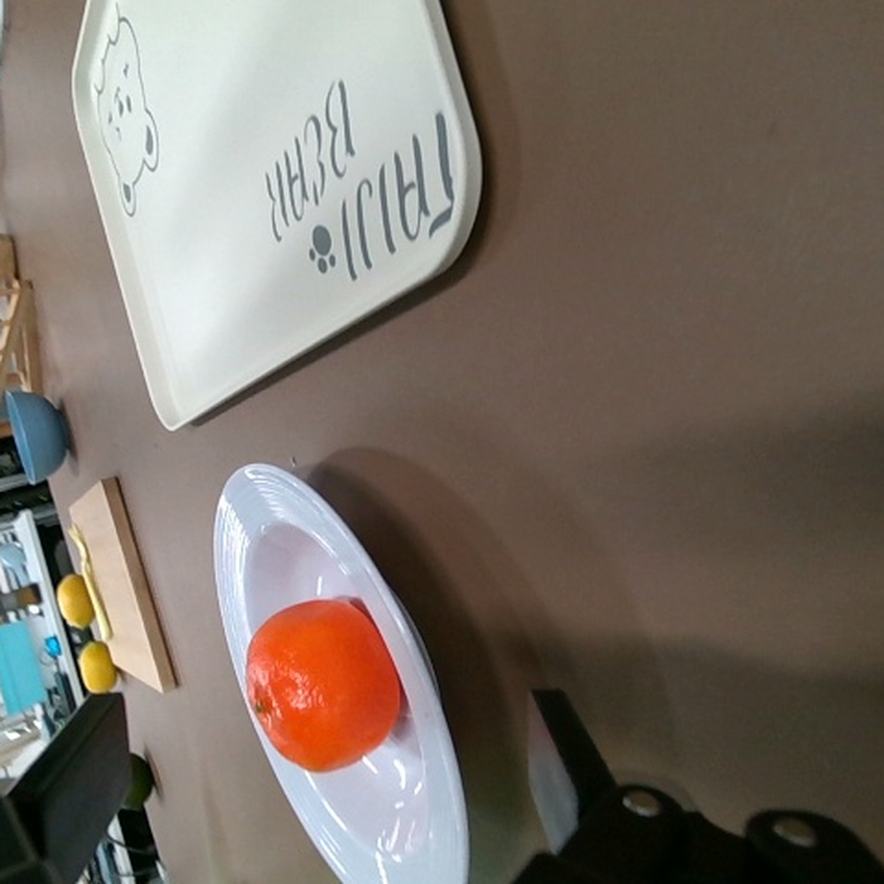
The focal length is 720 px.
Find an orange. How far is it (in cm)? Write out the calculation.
Location: (321, 673)
Edges: (285, 611), (359, 757)
Size in the image = √((359 − 285)² + (757 − 611)²) = 164 px
Real size ≈ 7.1 cm
Depth = focal length × real size ÷ size in the image = 720 × 7.1 ÷ 164 = 31.2 cm
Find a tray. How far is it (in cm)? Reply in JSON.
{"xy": [284, 161], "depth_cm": 30.4}
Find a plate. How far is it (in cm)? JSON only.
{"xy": [382, 818], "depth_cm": 34.0}
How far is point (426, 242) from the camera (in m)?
0.238
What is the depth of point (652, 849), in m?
0.095
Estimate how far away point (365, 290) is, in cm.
27.6
